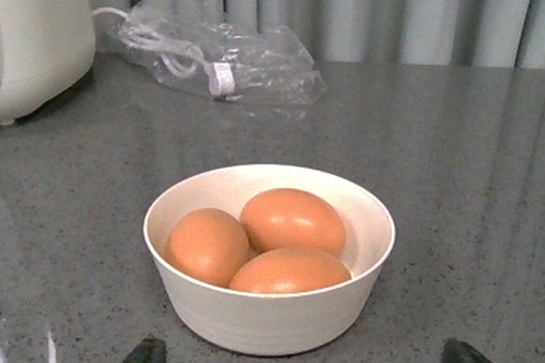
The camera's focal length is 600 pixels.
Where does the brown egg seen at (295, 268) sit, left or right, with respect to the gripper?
right
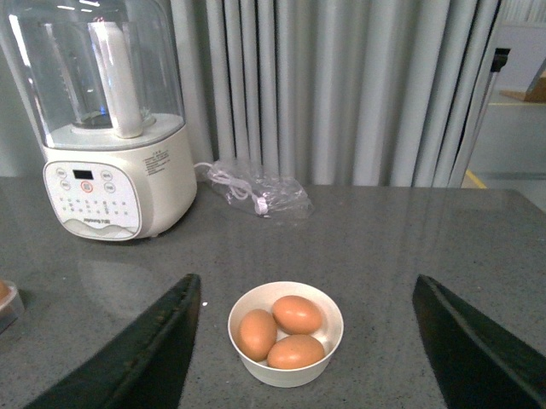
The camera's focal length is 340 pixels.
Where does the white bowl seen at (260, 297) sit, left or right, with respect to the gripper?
left
